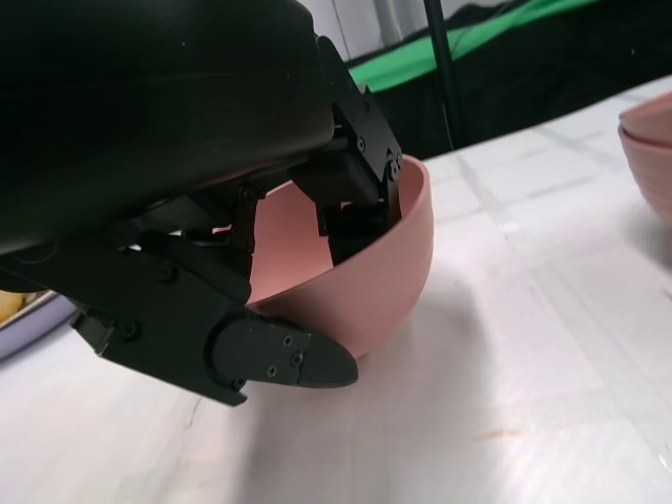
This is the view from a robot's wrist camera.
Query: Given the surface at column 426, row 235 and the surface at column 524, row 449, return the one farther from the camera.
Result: the surface at column 426, row 235
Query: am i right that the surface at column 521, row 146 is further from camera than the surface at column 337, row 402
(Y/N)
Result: Y
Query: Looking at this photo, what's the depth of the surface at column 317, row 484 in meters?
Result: 0.141 meters
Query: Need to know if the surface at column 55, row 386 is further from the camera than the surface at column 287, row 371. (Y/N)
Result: Y
